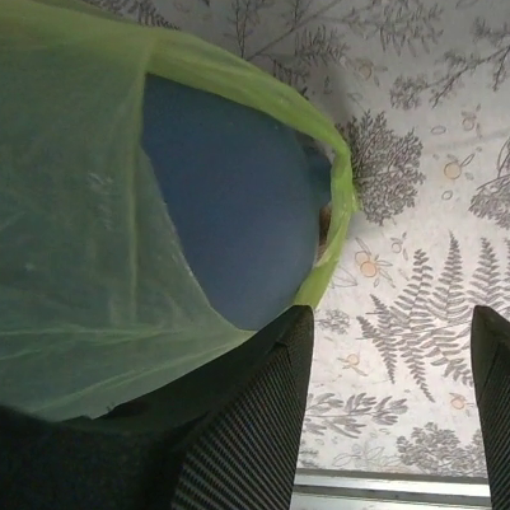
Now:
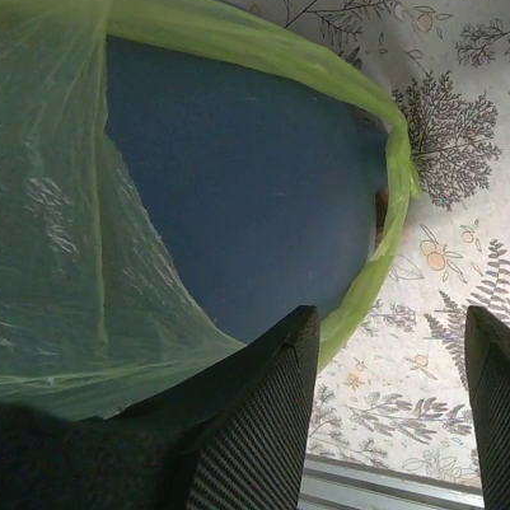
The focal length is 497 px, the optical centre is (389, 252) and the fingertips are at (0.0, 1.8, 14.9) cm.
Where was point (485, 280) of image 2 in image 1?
[410, 284]
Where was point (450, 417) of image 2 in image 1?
[379, 410]
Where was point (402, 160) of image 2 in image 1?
[345, 182]
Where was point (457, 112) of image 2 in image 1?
[389, 145]
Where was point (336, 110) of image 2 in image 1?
[290, 138]
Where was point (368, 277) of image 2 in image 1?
[313, 283]
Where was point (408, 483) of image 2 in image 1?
[339, 479]
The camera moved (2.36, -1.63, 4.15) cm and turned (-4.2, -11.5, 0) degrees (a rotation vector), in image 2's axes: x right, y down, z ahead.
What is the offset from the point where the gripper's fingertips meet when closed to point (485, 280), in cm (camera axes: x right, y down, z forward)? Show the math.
Same point in image 1: (410, 284)
Lens distortion: small
Without the rotation = (410, 284) rotated by (4.2, 11.5, 0) degrees = (512, 248)
Disparity in y = 248 - 280 = -32 px
Pixels from centre = 248 - 252 = -4 px
Depth = (focal length × move down - pixels from centre × move ahead) / disparity = (497 × (-1.63) - (-4) × 4.15) / (-32) = (-810.11 - (-16.6)) / (-32) = -793.51 / (-32) = 24.8 cm
Right of the camera = (x - centre x) × depth / focal length = (485 - 389) × 24.8 / 497 = 4.8 cm
Down from the camera = (y - centre y) × depth / focal length = (280 - 252) × 24.8 / 497 = 1.4 cm
Offset = (right, down, depth) - fingertips = (4.8, 1.4, 24.8) - (0.0, 1.8, 14.9) = (4.8, -0.4, 9.9) cm
Between the fingers? no
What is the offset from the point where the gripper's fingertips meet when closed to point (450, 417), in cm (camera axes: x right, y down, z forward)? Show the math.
Same point in image 1: (379, 410)
Lens distortion: small
Without the rotation = (379, 410) rotated by (4.2, 11.5, 0) degrees = (479, 373)
Disparity in y = 373 - 417 = -44 px
Pixels from centre = 373 - 252 = 121 px
Depth = (focal length × move down - pixels from centre × move ahead) / disparity = (497 × (-1.63) - 121 × 4.15) / (-44) = (-810.11 - 502.15) / (-44) = -1312.26 / (-44) = 29.8 cm
Right of the camera = (x - centre x) × depth / focal length = (450 - 389) × 29.8 / 497 = 3.7 cm
Down from the camera = (y - centre y) × depth / focal length = (417 - 252) × 29.8 / 497 = 9.9 cm
Offset = (right, down, depth) - fingertips = (3.7, 9.9, 29.8) - (0.0, 1.8, 14.9) = (3.7, 8.1, 14.9) cm
Between the fingers? no
